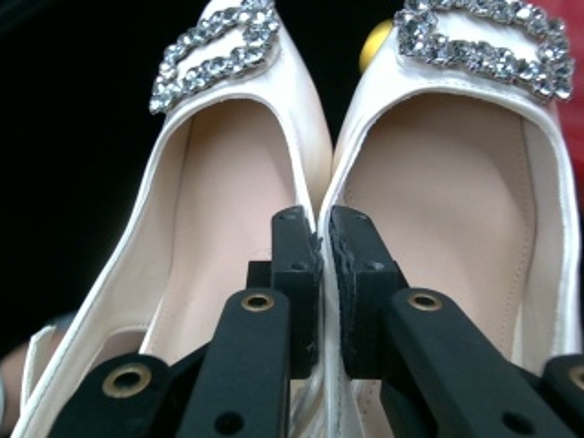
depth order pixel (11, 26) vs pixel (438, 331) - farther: Pixel (11, 26).
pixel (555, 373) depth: 5.7 centimetres.
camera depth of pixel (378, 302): 7.9 centimetres.
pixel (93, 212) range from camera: 65.0 centimetres.
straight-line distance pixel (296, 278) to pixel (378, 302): 1.7 centimetres.
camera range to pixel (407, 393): 7.0 centimetres.
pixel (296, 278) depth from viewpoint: 7.9 centimetres.
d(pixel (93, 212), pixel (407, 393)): 67.8 centimetres.
